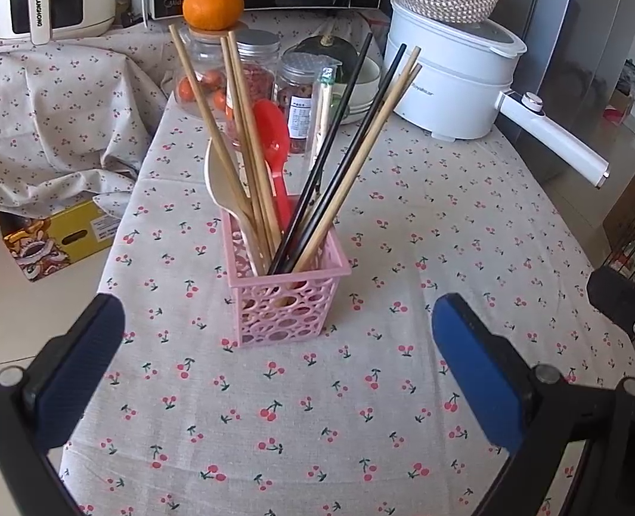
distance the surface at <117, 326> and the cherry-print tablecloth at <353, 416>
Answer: 21.8 centimeters
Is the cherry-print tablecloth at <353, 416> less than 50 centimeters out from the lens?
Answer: Yes
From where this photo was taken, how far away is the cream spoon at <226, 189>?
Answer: 23.6 centimeters
